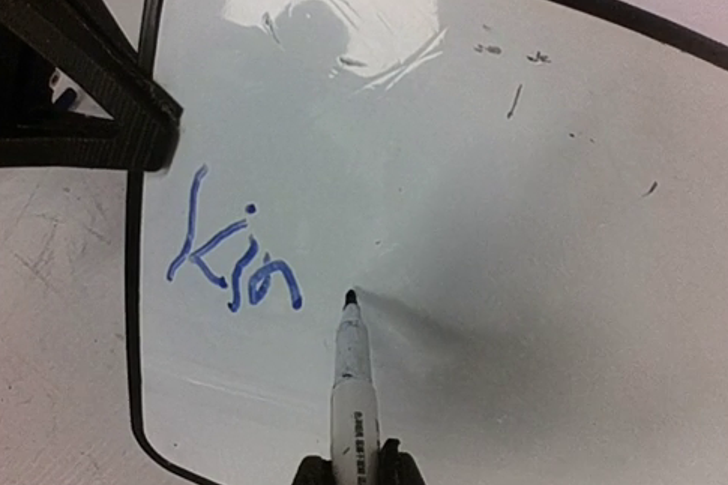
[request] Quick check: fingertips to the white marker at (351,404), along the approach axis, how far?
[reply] approx. 0.4in
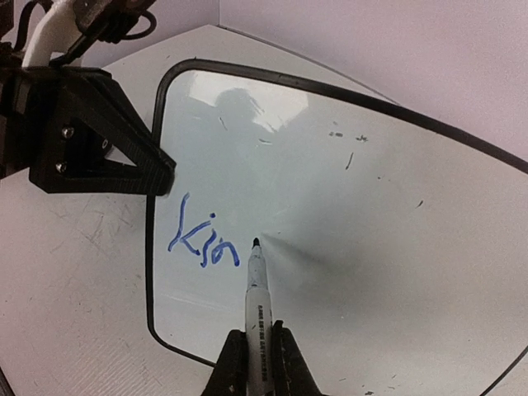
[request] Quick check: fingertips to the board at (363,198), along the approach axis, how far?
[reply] approx. 2.0in
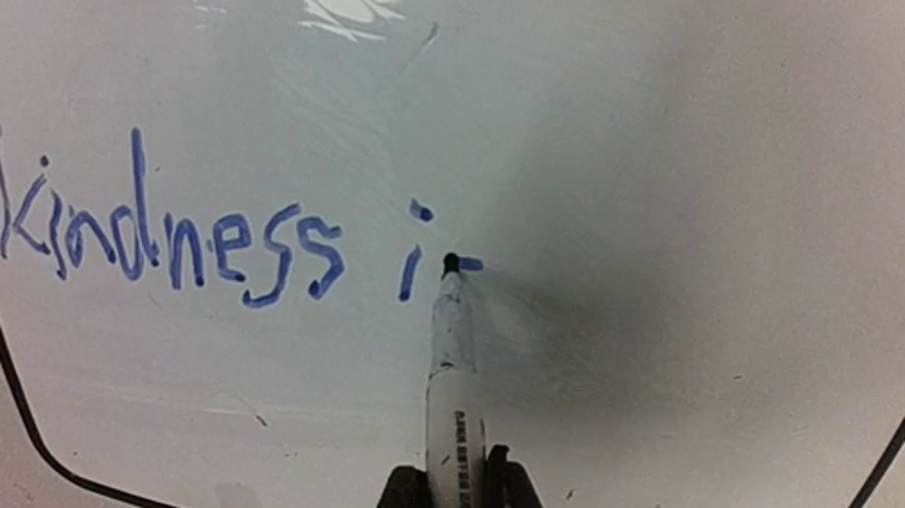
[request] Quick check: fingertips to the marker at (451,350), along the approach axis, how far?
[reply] approx. 0.9in
